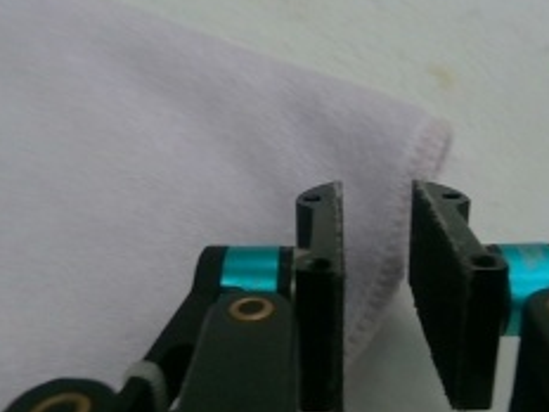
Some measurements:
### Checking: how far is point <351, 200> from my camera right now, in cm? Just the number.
10.9

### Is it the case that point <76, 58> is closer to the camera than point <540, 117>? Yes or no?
no

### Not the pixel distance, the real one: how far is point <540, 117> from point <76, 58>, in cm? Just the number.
13.9

